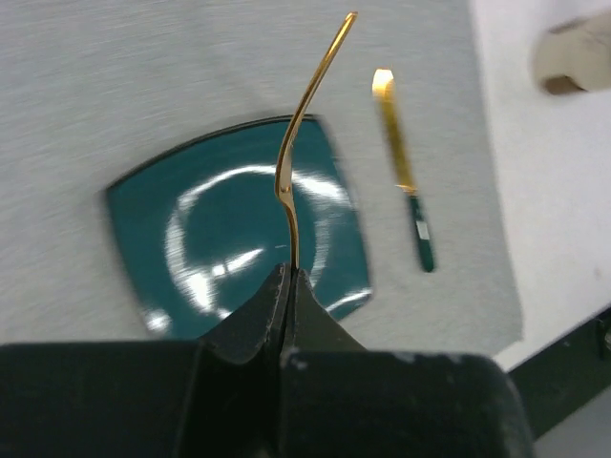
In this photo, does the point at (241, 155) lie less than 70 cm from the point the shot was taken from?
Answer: yep
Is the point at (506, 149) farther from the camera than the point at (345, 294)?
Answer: yep
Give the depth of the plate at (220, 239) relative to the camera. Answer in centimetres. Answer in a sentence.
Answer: It's roughly 28.6 cm from the lens.
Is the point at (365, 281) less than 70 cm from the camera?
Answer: yep
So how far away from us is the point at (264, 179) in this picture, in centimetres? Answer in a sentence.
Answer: It's 28.7 cm away.
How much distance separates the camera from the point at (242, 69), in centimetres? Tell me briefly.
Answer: 28.2 cm.
